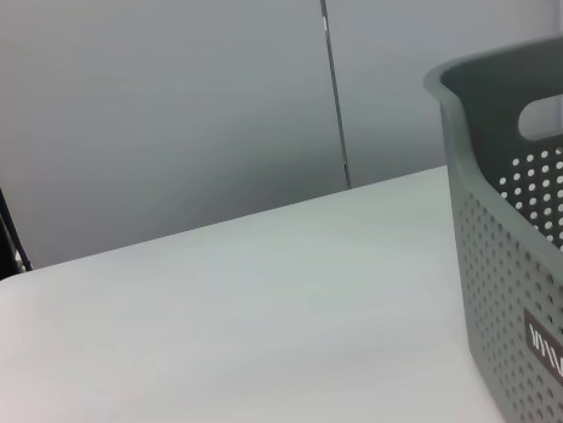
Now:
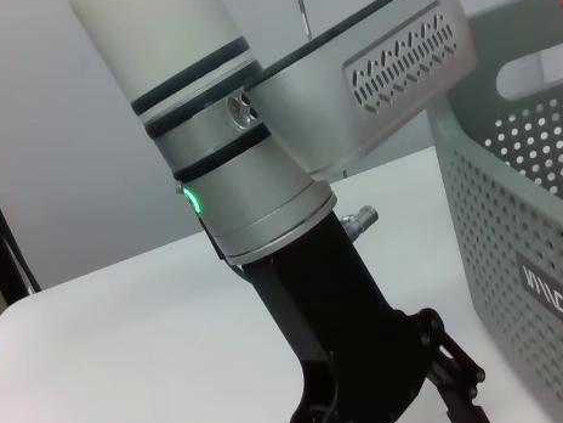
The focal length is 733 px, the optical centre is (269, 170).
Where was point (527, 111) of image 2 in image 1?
[546, 152]
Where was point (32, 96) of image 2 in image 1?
[40, 71]
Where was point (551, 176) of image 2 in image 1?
[562, 221]
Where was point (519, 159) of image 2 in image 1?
[532, 201]
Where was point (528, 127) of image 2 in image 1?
[545, 169]
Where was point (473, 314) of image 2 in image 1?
[467, 353]
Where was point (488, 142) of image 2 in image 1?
[503, 181]
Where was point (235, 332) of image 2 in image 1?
[223, 341]
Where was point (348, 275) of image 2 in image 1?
moved
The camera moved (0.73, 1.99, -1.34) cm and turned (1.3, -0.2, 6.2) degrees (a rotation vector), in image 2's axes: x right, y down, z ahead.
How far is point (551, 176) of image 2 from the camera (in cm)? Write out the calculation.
Same point in image 1: (562, 221)
Lens distortion: small
Without the rotation = (562, 221) rotated by (-1.3, 0.2, -6.2) degrees = (570, 206)
Disparity in y = 206 - 176 = 30 px
Pixels from centre = 206 - 170 = 36 px
Depth = (focal length × move down - pixels from centre × move ahead) / disparity = (733 × 1.99 - 36 × (-1.34)) / 30 = (1458.67 - (-48.24)) / 30 = 1506.91 / 30 = 50.2 cm
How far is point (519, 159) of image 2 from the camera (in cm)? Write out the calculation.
Same point in image 1: (532, 201)
Lens distortion: small
Without the rotation = (532, 201) rotated by (-1.3, 0.2, -6.2) degrees = (538, 189)
Disparity in y = 189 - 159 = 30 px
Pixels from centre = 189 - 170 = 19 px
Depth = (focal length × move down - pixels from centre × move ahead) / disparity = (733 × 1.99 - 19 × (-1.34)) / 30 = (1458.67 - (-25.46)) / 30 = 1484.13 / 30 = 49.5 cm
